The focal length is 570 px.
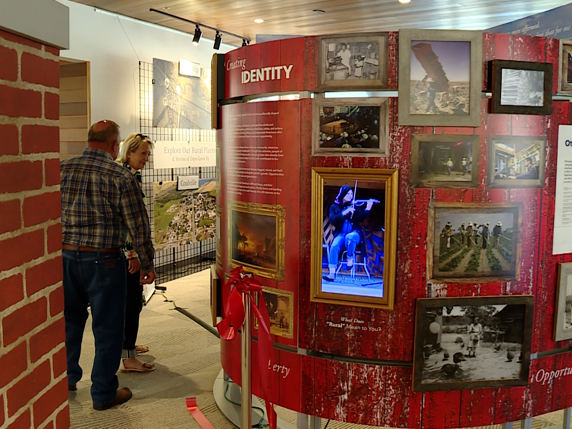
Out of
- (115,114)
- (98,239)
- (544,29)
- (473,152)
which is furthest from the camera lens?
(115,114)

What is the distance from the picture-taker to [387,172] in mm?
2517

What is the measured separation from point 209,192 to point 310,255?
479 cm

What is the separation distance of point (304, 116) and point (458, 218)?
830 millimetres

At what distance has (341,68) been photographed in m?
2.56

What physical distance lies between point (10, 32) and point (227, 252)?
202cm

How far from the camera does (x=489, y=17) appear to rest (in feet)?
19.7

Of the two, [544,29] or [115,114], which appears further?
[115,114]

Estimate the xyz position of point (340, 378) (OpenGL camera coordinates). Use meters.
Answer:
(0.26, -0.77, -2.70)

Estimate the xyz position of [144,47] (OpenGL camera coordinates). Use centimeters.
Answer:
(-156, 184, -625)

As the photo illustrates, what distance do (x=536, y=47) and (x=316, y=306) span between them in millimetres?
1539

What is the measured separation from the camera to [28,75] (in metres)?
1.28

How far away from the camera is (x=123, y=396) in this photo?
11.6 ft

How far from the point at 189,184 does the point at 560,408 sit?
16.2ft

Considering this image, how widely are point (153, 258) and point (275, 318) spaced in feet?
3.50

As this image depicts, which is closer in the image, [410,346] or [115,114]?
[410,346]

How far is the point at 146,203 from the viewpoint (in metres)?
6.19

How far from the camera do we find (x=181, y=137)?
6801 millimetres

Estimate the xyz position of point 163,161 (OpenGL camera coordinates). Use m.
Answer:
(-1.39, 0.59, -6.40)

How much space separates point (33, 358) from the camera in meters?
1.31

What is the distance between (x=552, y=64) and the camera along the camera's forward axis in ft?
8.58

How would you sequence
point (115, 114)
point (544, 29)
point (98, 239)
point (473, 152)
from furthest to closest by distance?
point (115, 114) > point (544, 29) > point (98, 239) > point (473, 152)

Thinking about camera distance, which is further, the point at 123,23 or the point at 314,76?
the point at 123,23
